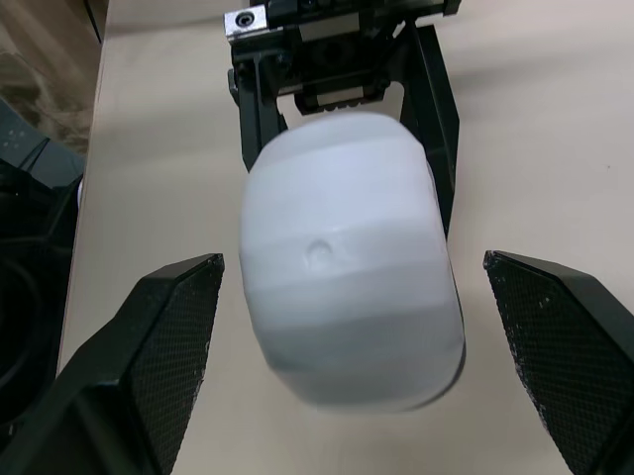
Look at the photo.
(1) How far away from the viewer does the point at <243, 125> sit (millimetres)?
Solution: Estimated at 123 millimetres.
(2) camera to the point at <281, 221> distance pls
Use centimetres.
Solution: Roughly 7.9 centimetres.
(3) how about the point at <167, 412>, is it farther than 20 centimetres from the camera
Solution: no
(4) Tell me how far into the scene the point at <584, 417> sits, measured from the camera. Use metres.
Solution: The point at <584, 417> sits about 0.065 metres away.
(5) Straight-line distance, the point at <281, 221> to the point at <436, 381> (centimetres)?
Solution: I'd say 4.5 centimetres.
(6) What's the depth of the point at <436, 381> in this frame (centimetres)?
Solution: I'd estimate 7.9 centimetres.
